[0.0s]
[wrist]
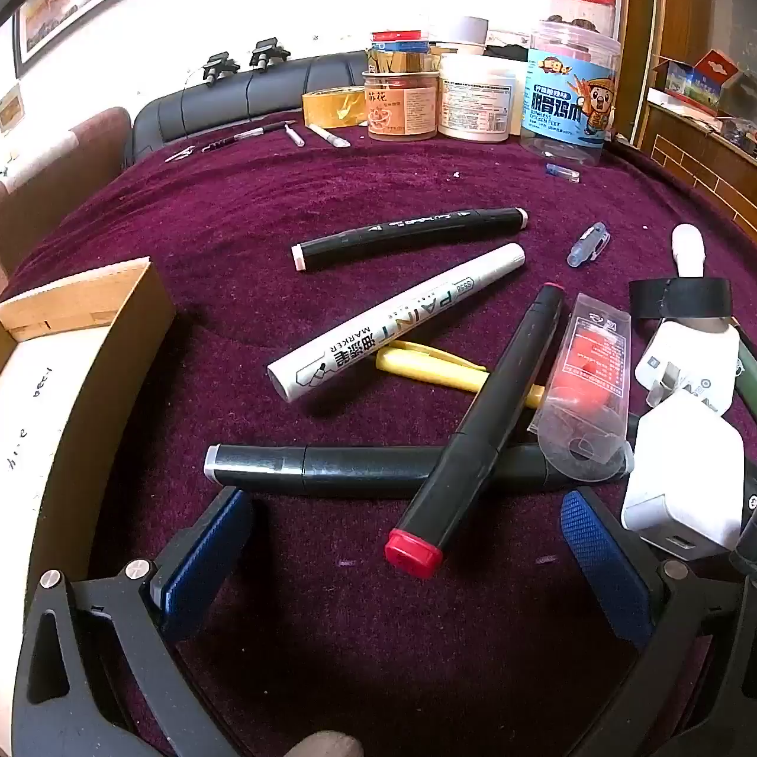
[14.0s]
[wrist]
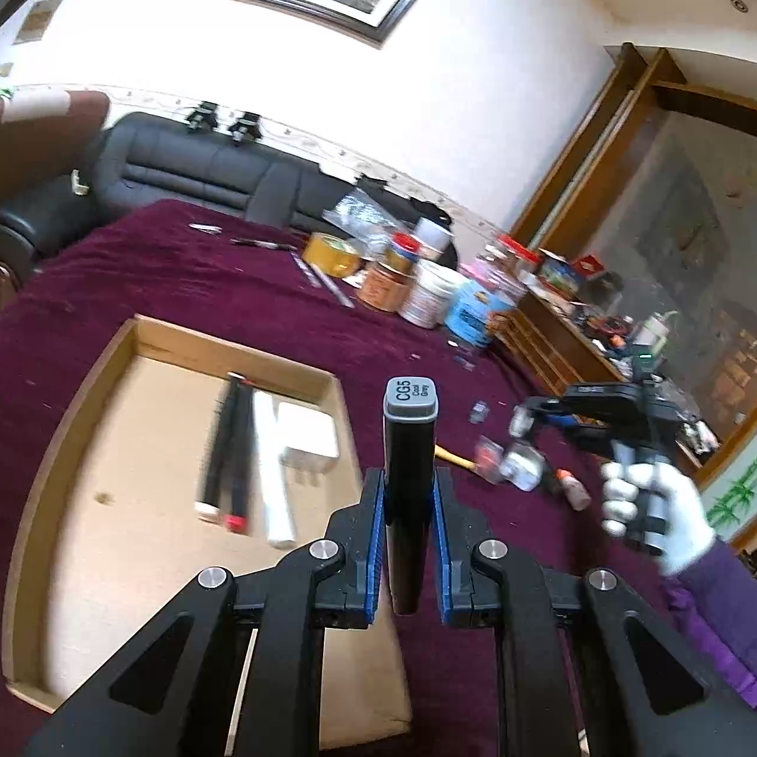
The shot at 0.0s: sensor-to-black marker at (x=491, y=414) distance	101 mm
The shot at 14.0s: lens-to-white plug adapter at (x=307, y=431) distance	281 mm
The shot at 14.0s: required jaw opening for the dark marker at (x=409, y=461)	13 mm
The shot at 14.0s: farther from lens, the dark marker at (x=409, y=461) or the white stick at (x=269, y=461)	The white stick
